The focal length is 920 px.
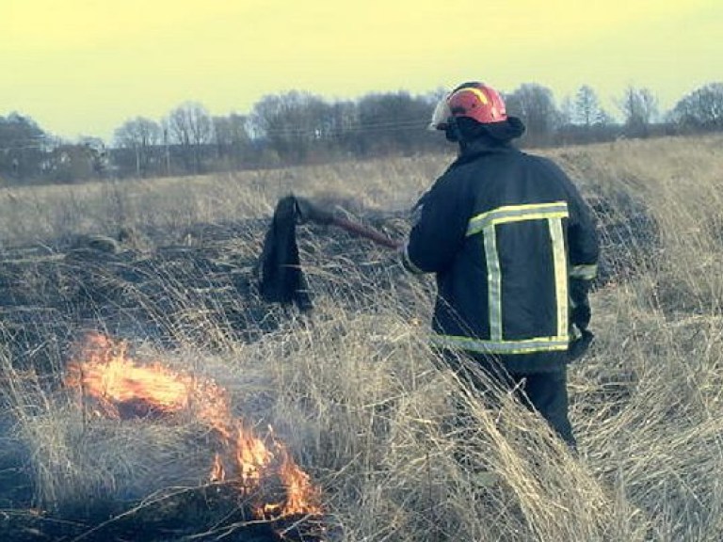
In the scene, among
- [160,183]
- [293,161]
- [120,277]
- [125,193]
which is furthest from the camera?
[293,161]

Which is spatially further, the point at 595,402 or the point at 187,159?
the point at 187,159

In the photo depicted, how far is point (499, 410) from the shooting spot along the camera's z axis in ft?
12.6

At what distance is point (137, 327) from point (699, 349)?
15.6 ft

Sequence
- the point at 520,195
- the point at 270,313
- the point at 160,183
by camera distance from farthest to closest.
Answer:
the point at 160,183 > the point at 270,313 > the point at 520,195

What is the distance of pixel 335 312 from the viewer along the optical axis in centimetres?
579

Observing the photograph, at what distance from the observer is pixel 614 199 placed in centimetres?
1762

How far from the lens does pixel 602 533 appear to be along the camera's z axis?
3.32m

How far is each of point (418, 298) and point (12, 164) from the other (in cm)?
3336

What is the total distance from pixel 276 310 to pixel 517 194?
423 centimetres

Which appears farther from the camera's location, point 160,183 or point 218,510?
point 160,183

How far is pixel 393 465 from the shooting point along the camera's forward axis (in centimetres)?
403

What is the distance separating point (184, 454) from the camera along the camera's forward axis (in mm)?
4996

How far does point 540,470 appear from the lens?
3.64 m

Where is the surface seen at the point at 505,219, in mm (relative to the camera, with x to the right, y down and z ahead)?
(599, -214, 3834)

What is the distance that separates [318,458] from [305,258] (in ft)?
18.7

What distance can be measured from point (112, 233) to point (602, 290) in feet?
39.6

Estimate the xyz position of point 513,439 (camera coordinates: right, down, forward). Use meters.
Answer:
(0.63, 0.70, 3.81)

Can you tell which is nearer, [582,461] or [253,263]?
[582,461]

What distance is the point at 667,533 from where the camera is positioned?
3445mm

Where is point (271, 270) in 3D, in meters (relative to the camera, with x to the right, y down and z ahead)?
(-0.54, 0.00, 5.50)

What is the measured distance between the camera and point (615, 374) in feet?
18.8

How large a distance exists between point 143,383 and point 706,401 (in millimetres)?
3286
